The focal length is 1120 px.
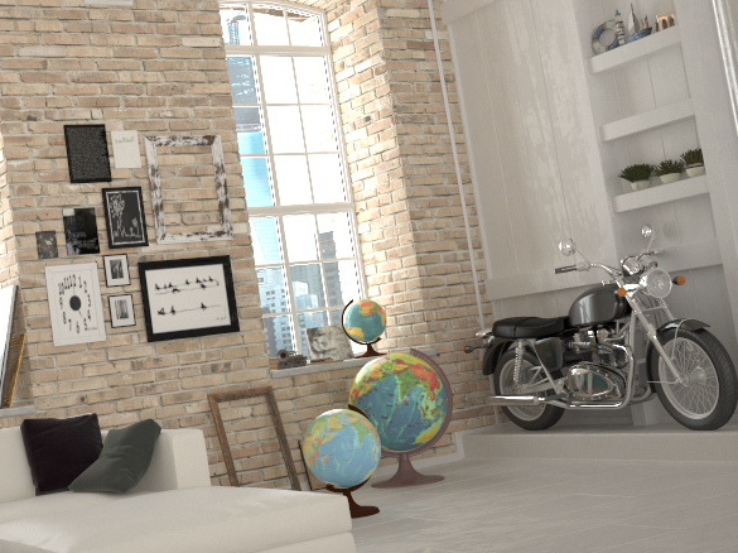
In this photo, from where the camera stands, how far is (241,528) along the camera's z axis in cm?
396

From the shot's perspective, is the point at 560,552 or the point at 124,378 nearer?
the point at 560,552

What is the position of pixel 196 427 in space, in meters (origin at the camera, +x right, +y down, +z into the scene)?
(-1.14, 1.01, 7.45)

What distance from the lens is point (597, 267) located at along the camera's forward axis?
25.0ft

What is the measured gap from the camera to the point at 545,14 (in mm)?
8528

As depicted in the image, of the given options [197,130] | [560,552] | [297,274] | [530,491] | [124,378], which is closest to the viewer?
[560,552]

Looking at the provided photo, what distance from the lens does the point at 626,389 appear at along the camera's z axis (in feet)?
25.0

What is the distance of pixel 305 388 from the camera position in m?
8.01

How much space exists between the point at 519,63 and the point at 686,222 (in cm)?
183

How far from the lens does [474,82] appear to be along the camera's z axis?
9.15 m

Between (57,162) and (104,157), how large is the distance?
332 mm

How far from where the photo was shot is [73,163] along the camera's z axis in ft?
23.4

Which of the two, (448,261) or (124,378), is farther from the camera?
(448,261)

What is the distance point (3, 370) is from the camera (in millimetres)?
6689

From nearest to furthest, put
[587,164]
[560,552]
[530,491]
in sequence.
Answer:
1. [560,552]
2. [530,491]
3. [587,164]

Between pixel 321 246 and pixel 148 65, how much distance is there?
7.38 ft

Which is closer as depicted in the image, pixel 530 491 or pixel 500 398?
pixel 530 491

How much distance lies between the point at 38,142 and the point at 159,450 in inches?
110

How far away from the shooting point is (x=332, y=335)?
9.01 metres

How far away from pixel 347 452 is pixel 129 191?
91.8 inches

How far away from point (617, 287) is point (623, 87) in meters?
1.40

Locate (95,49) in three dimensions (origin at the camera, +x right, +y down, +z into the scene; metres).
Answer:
(-1.82, -1.53, 7.35)

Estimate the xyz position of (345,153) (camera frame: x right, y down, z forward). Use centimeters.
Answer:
(-20, -101, 933)
